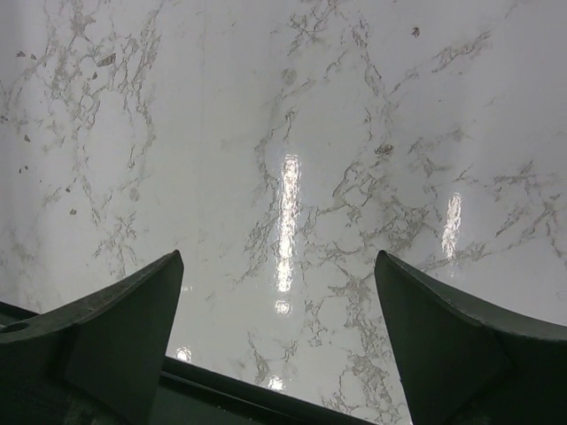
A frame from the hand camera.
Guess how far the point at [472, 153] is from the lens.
23.7 centimeters
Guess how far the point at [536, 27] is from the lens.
21.5 centimeters
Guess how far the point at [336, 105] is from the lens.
26.6 centimeters
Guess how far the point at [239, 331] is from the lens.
32.7 centimeters
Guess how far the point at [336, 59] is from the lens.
26.1 centimeters
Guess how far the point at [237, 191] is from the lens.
30.7 centimeters
